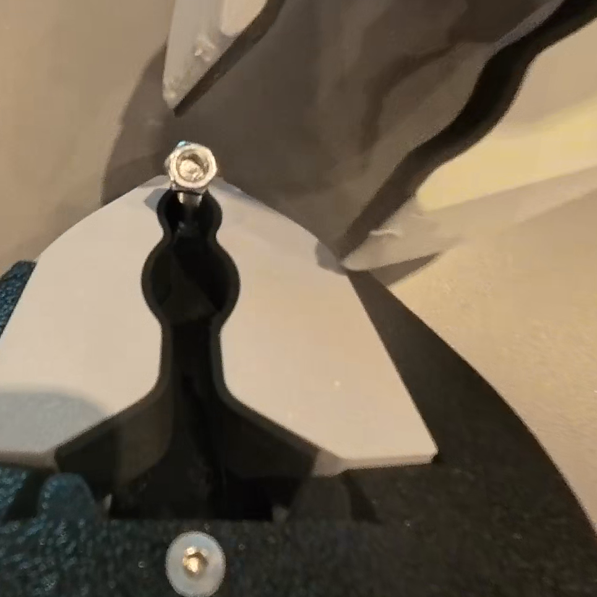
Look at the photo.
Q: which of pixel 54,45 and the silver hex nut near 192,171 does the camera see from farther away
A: That's pixel 54,45.
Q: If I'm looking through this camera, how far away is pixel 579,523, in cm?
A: It's roughly 7.1 cm from the lens.
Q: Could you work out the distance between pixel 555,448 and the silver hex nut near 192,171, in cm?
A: Looks like 12.1 cm.
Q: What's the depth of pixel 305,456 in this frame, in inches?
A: 2.8 in from the camera.
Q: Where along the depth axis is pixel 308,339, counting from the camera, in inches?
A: 3.3 in or so.
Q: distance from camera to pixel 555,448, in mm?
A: Depth: 156 mm.
